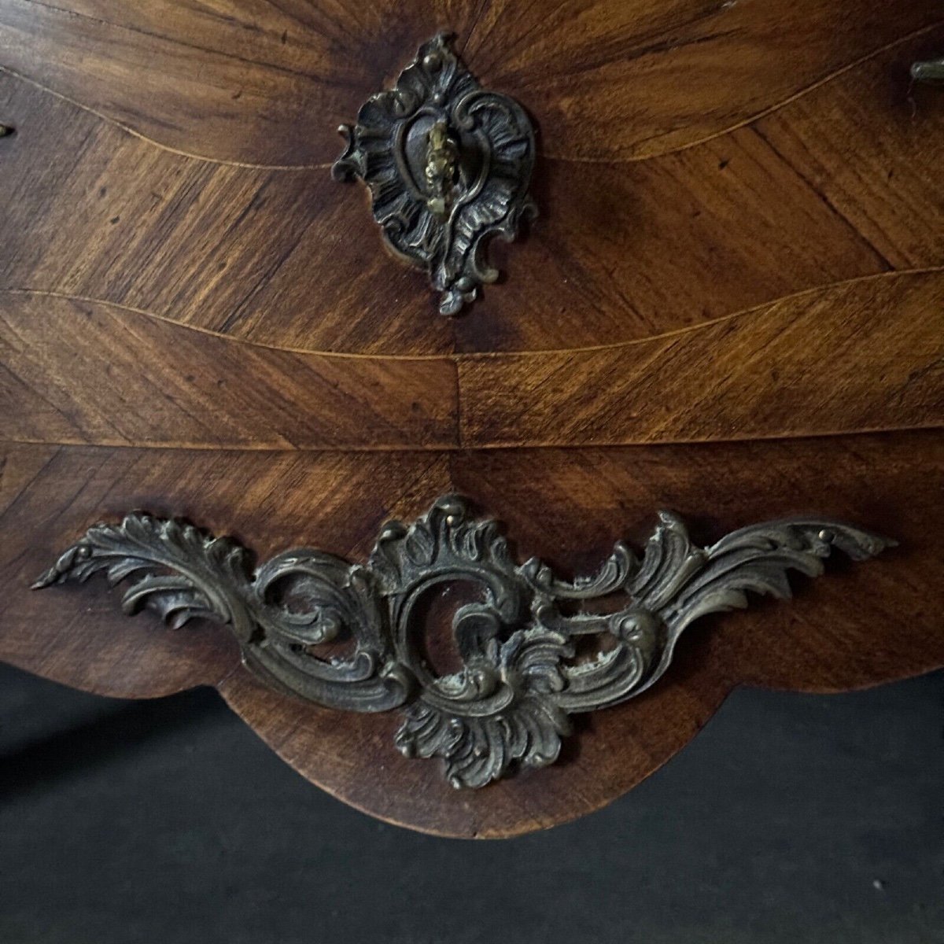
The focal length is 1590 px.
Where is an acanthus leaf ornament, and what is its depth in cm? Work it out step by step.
Pixel: (490, 628)
Edge pixels: (41, 581), (893, 542)
Apparent size = √((893 - 41)² + (581 - 542)²) = 853 px
Real size ≈ 25.5 cm
Distance = focal length × real size / apparent size = 1590 × 25.5 / 853 = 47.5 cm
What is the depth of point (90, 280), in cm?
45.3
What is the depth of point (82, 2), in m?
0.43
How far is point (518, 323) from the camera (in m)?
0.44
